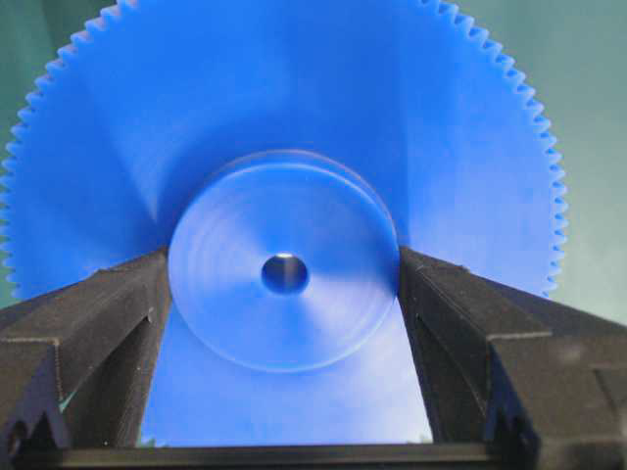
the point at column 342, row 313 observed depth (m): 0.17
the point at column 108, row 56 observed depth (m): 0.16
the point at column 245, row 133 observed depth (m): 0.17
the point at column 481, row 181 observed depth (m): 0.18
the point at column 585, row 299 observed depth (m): 0.32
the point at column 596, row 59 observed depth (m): 0.29
